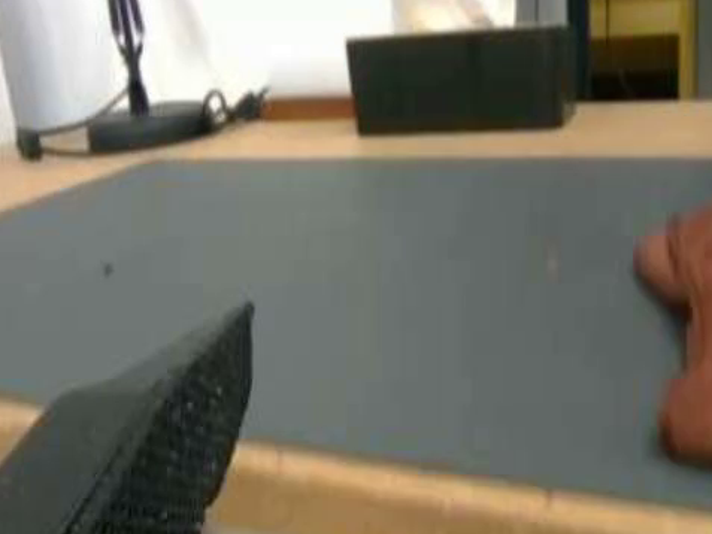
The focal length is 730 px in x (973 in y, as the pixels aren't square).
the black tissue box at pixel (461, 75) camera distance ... 74.6 cm
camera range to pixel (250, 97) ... 100.4 cm
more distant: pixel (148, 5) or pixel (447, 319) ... pixel (148, 5)
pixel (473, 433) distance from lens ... 26.2 cm
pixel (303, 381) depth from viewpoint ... 32.1 cm
